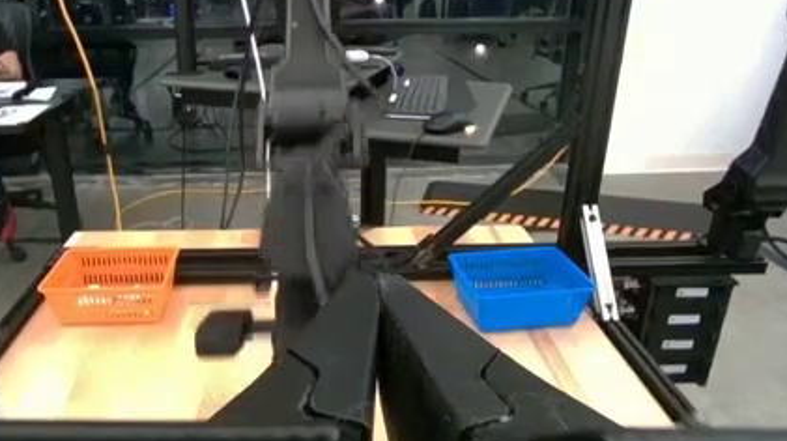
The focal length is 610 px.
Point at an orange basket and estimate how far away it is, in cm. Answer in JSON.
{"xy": [105, 284], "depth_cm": 81.2}
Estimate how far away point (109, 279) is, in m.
0.824
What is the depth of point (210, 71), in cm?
152.8
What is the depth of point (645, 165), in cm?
331.5
